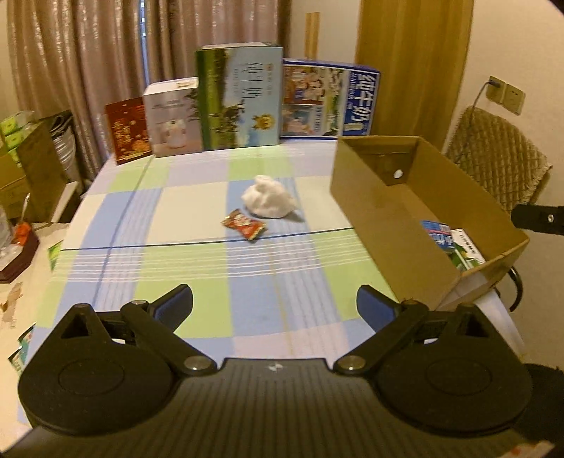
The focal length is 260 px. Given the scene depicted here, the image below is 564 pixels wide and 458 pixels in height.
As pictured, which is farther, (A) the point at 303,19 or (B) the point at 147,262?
(A) the point at 303,19

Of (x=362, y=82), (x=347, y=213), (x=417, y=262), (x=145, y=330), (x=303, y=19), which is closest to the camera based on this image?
(x=145, y=330)

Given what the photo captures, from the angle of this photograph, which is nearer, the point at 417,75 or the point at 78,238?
the point at 78,238

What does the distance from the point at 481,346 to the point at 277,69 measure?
1.992 ft

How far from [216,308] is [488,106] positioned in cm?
101.8

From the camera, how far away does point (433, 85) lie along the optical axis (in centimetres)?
71.8

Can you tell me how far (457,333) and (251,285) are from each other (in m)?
0.310

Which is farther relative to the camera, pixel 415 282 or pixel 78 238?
pixel 78 238

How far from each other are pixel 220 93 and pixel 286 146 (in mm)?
221

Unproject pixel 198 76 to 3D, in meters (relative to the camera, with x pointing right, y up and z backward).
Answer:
(-0.169, 0.316, -0.489)

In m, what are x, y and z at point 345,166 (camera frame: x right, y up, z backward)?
(0.117, 0.097, -0.439)

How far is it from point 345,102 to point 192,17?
0.929 meters

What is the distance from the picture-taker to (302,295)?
0.348 m

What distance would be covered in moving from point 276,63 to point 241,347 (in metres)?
0.553

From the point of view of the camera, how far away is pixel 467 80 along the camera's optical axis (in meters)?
0.683

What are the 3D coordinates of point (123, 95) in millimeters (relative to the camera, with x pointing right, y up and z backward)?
(-798, 659, -1081)

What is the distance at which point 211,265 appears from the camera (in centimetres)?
37.9

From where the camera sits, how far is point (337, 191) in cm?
48.8

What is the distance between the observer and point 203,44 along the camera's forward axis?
3.407 ft

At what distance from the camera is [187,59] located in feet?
3.529

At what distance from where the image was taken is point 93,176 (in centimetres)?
134.5

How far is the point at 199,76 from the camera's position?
1.612 feet

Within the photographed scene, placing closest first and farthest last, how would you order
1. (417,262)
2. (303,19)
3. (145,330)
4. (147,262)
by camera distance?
1. (145,330)
2. (417,262)
3. (147,262)
4. (303,19)
